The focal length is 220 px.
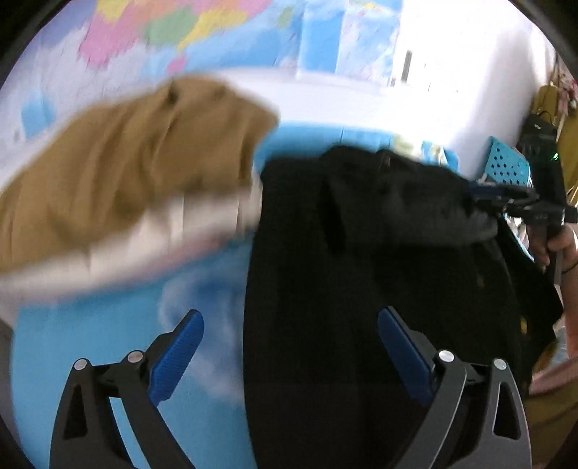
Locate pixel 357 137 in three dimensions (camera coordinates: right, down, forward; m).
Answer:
(0.146, -0.233, 0.414)

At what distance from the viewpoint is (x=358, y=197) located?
0.820 ft

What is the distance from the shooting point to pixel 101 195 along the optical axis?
11.9 centimetres

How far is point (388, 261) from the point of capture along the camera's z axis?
0.713 feet

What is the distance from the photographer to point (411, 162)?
349 mm

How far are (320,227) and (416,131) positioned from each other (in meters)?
0.45

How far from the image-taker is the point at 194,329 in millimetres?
96

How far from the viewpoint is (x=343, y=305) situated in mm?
180

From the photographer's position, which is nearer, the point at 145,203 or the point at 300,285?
the point at 145,203

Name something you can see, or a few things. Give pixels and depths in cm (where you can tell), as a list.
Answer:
- tan garment [126, 162]: 12.9 cm
- blue perforated basket [506, 162]
- large black garment [361, 252]: 21.8 cm
- blue table cover [90, 342]

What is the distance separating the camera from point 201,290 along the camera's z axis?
204 mm

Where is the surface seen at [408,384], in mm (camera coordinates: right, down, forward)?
(47, 53, 66)

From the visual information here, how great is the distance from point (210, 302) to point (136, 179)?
0.13 metres

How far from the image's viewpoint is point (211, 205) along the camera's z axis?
168 mm

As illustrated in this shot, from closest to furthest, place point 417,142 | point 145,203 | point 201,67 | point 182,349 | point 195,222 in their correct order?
point 182,349 → point 145,203 → point 195,222 → point 201,67 → point 417,142

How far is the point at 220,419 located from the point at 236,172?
0.663 feet

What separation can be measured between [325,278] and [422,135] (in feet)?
1.72

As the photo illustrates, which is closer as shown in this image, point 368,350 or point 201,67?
point 368,350
